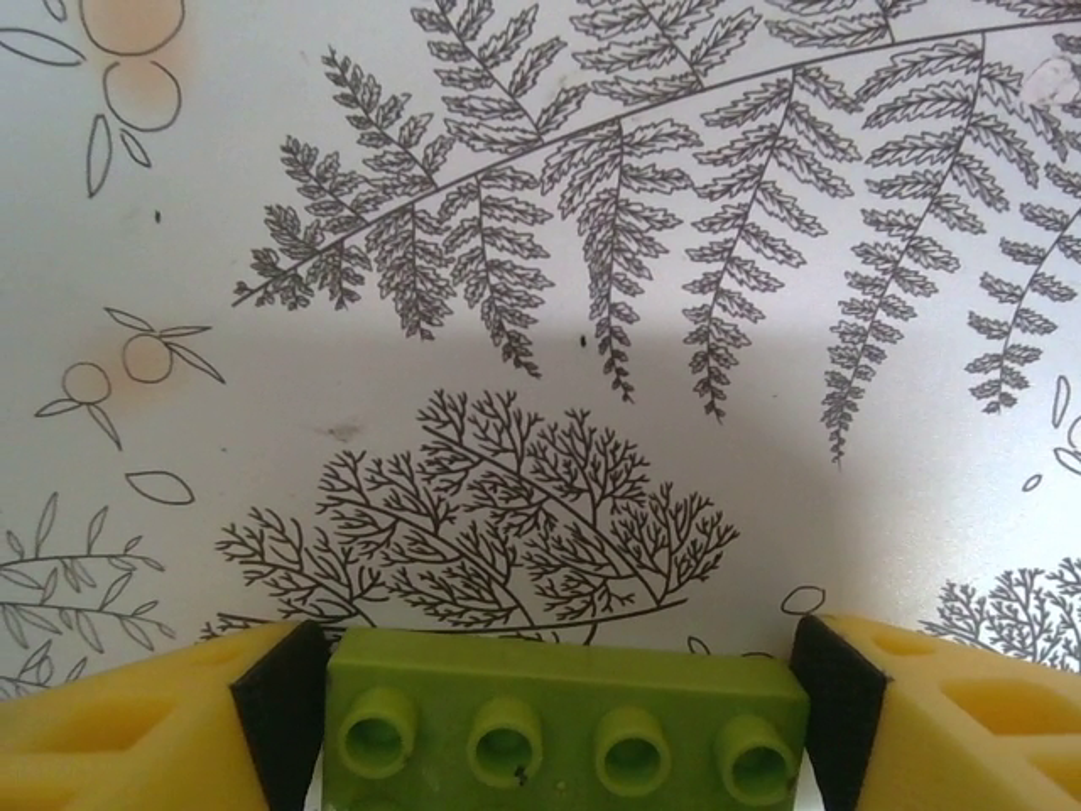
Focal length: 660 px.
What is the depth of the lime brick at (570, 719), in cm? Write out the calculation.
True size ≈ 6.3 cm
Edge pixels: (326, 719), (806, 719)
Size in pixels = 806 − 326 = 480 px
Depth = focal length × true size / size in pixels = 660 × 6.3 / 480 = 8.7 cm
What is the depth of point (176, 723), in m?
0.064
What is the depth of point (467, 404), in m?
0.088
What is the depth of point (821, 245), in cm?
8.6
